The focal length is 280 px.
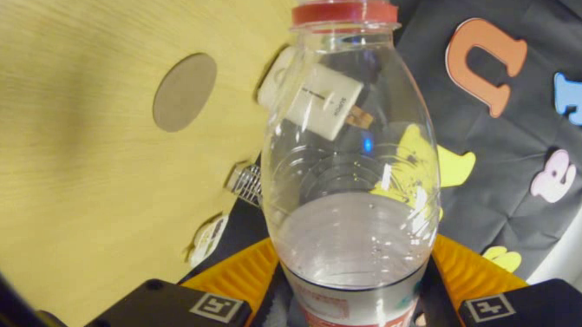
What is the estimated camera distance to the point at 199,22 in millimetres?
292

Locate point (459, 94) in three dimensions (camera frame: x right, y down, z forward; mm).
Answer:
(535, -244, 771)

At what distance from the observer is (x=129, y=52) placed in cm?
23.0

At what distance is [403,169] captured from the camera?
0.267ft

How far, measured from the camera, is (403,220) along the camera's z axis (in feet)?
0.278

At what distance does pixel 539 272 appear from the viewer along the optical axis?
96.6cm

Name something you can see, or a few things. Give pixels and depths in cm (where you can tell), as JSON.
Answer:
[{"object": "wooden table", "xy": [51, 147]}, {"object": "clear plastic bottle", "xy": [349, 164]}, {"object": "round brown coaster", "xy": [185, 92], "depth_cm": 36.7}]

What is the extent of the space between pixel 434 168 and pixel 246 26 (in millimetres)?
409

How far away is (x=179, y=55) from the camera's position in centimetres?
30.8

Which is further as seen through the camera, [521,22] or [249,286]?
[521,22]

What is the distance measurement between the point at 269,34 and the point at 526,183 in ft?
3.485

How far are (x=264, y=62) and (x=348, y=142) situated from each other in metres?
0.515

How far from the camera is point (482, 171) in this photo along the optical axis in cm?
82.0

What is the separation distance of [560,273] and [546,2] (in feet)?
5.775

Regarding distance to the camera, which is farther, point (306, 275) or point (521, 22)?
point (521, 22)

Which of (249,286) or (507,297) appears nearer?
(507,297)

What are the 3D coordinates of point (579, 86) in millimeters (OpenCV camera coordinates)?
(1215, -329, 695)
